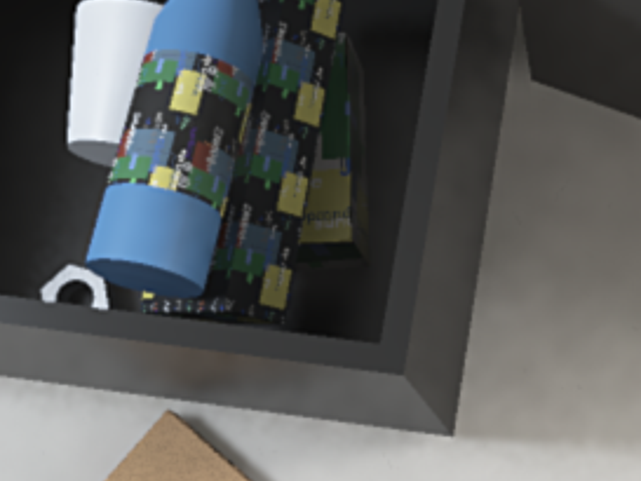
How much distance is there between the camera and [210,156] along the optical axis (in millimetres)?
780

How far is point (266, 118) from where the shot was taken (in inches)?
32.27

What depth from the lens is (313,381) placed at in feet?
2.513

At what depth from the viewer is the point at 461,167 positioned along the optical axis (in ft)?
2.626

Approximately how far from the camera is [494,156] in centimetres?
93.6

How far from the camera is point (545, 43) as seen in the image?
0.881m

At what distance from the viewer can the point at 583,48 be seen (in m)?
0.862
